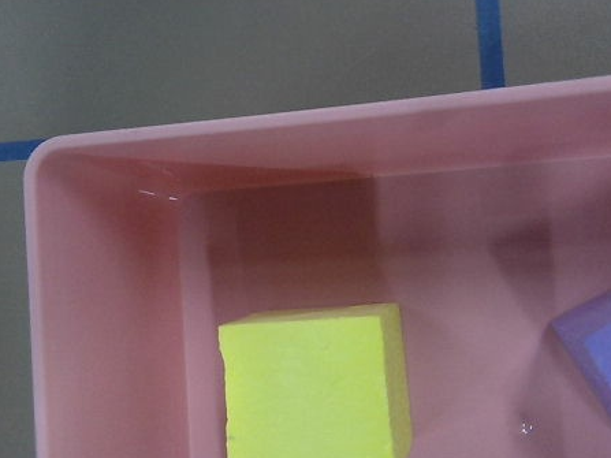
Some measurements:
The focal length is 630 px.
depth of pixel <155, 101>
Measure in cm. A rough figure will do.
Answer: 31 cm
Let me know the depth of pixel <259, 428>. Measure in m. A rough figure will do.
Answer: 0.23 m
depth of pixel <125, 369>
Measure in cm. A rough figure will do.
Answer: 26 cm
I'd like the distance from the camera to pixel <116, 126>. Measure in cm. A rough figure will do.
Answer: 32 cm
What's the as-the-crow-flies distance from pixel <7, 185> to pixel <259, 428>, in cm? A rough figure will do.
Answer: 20 cm
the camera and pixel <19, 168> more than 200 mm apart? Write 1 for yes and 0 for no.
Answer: 1
